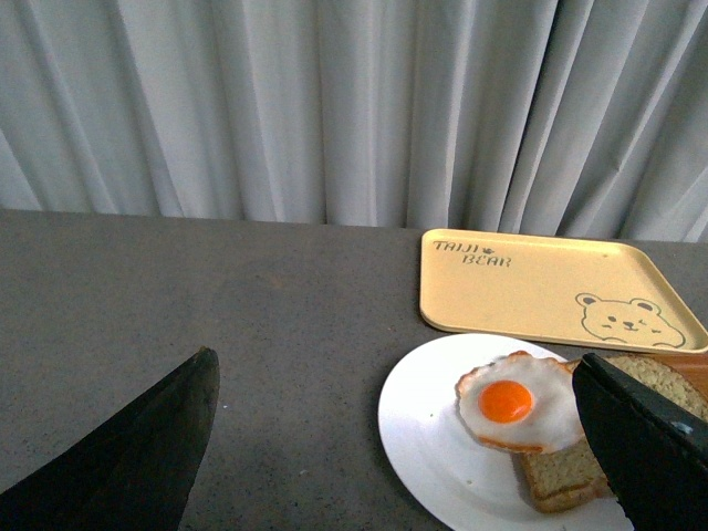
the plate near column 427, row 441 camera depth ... 358 mm.
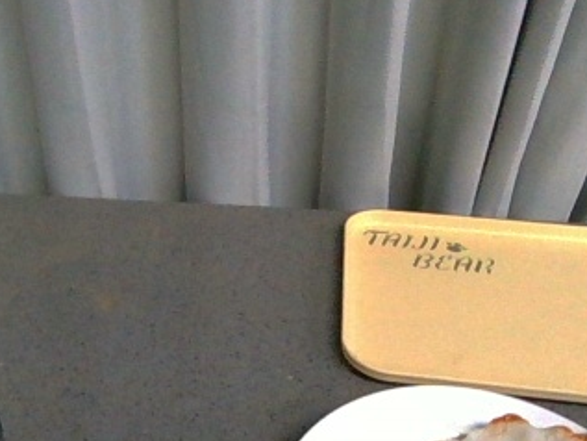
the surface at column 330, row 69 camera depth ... 654 mm.
